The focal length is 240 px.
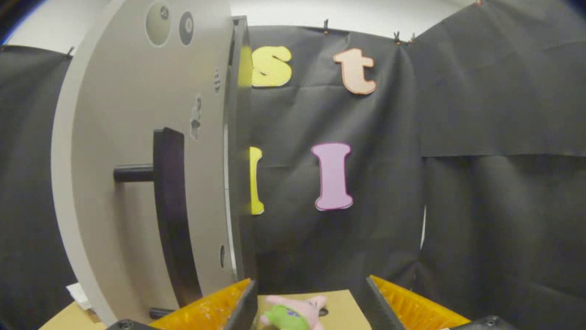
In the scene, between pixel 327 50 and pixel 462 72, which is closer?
pixel 462 72

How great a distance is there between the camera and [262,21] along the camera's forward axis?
3.312ft

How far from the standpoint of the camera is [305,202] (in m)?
0.996

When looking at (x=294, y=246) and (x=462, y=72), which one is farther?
(x=294, y=246)

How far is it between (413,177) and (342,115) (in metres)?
0.441

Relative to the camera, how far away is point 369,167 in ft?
3.238

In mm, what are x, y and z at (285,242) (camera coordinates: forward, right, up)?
(993, -36, -390)

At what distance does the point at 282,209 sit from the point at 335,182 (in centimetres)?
26.0

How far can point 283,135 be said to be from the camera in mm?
995

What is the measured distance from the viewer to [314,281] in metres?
0.995

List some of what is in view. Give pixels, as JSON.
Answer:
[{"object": "black bar handle", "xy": [171, 215]}, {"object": "shoe cabinet door", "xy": [134, 164]}]

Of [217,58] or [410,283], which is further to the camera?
[410,283]

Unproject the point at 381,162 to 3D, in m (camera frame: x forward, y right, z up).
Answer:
(0.973, 0.383, 0.019)

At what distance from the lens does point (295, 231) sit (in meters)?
0.995

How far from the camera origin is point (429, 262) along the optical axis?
0.856m

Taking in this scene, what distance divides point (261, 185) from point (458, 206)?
0.819 metres

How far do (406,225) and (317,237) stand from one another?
412 mm

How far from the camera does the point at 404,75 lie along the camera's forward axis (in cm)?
94.8
